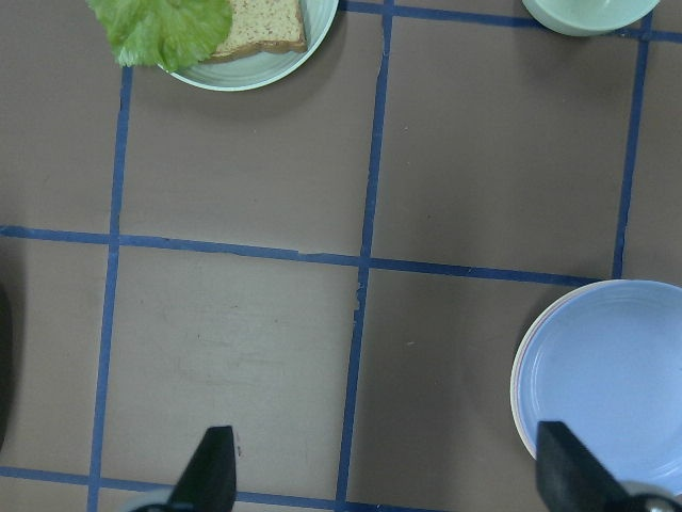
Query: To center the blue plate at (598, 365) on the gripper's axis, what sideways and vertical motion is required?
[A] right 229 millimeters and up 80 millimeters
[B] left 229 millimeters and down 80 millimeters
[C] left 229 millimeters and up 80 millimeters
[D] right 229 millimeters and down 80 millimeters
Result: D
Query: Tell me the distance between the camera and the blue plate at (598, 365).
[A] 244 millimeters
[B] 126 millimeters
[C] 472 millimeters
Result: C
